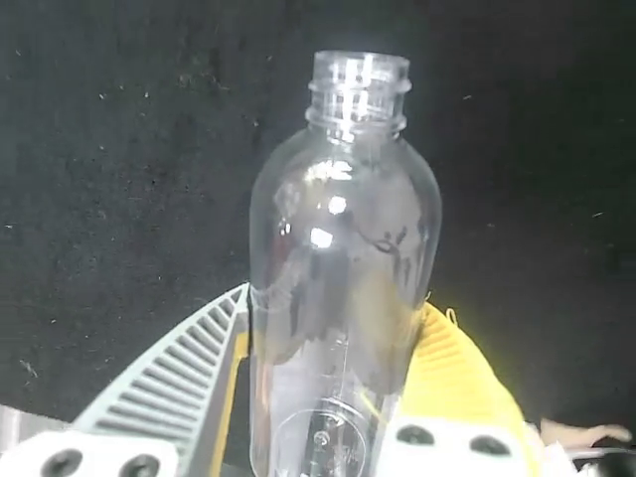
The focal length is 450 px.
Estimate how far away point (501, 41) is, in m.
0.167
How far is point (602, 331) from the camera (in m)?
0.206
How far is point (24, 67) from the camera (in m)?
0.182
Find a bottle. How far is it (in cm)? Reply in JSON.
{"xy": [345, 209], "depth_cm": 9.0}
